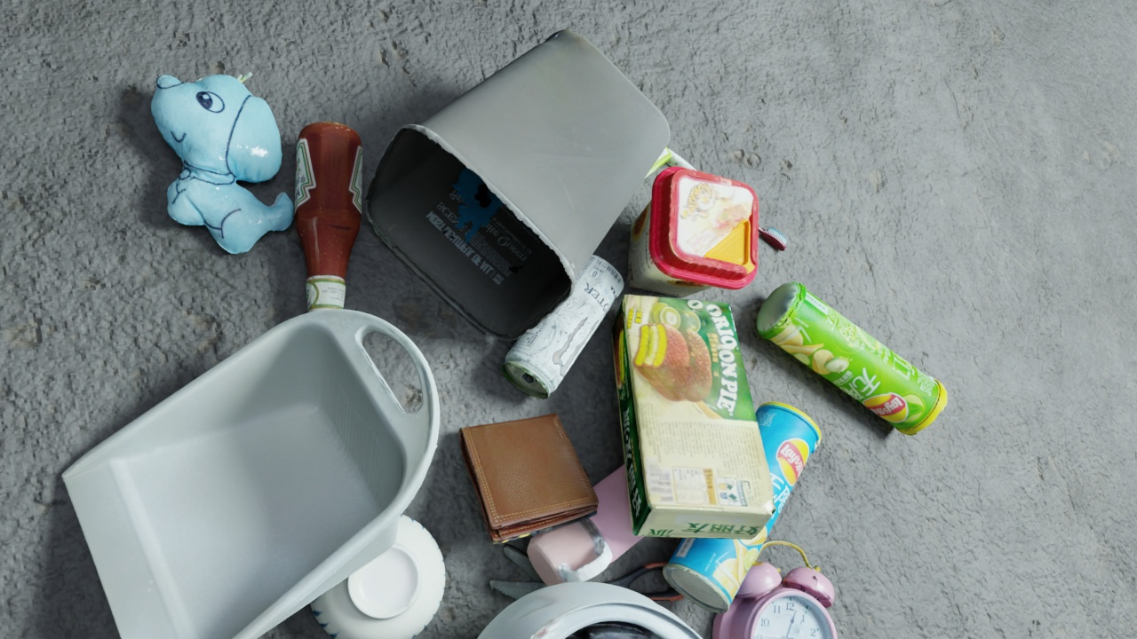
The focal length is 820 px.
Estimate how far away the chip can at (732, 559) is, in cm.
80.7
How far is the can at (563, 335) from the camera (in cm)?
80.6
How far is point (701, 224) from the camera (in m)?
0.781
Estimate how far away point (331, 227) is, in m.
0.721
